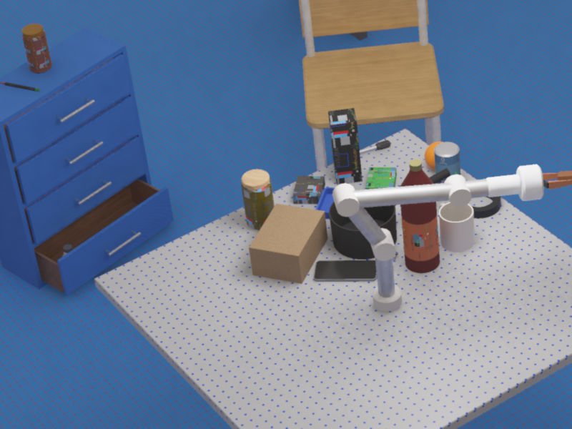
farther target (the jar at pixel (257, 197), pixel (121, 261)):
pixel (121, 261)
closer to viewer pixel (256, 196) vs pixel (105, 59):
pixel (256, 196)
the phone at pixel (345, 271) depth estimate:
4.35 metres
pixel (442, 425) vs the box at pixel (381, 177) closest:
pixel (442, 425)
